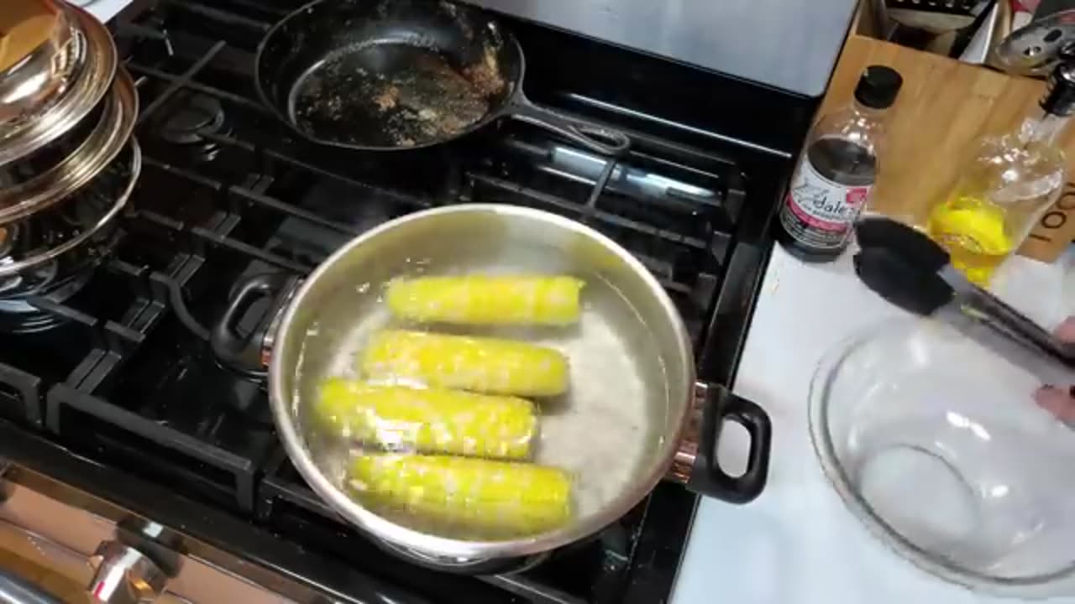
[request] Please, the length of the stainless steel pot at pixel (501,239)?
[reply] 0.41 m.
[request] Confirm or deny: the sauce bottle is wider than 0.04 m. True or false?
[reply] True.
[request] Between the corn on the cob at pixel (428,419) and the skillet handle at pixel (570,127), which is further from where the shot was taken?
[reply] The skillet handle.
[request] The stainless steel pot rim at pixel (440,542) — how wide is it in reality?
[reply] 0.28 m.
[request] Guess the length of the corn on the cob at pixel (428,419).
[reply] 0.16 m.
